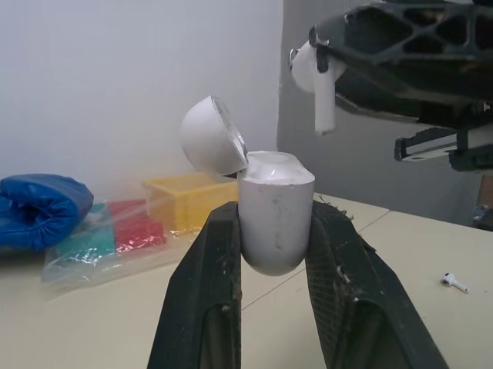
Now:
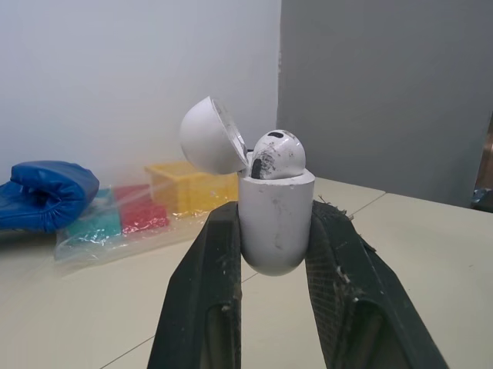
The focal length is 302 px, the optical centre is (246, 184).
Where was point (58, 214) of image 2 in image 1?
[47, 232]
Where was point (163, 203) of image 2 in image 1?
[160, 220]
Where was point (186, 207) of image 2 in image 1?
[184, 225]
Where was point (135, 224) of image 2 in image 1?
[130, 243]
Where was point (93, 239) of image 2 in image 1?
[84, 259]
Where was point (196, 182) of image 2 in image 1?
[194, 198]
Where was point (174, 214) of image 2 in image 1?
[171, 232]
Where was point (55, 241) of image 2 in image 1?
[44, 260]
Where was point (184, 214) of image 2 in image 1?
[182, 232]
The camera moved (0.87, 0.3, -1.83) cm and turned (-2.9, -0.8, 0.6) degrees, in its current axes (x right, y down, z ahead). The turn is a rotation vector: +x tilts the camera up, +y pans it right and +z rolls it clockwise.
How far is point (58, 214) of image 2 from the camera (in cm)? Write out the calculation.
In image 1: (47, 232)
Lens distortion: small
Without the rotation = (47, 232) rotated by (2.9, 0.8, -0.6) degrees = (55, 218)
Parallax in y = 218 - 214 = 4 px, too small to triangulate
Depth by eye: about 41.2 cm
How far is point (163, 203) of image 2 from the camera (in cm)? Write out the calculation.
In image 1: (160, 220)
Lens distortion: small
Without the rotation = (160, 220) rotated by (2.9, 0.8, -0.6) degrees = (165, 205)
Parallax in x = 165 - 163 = 2 px, too small to triangulate
Depth by eye: about 51.6 cm
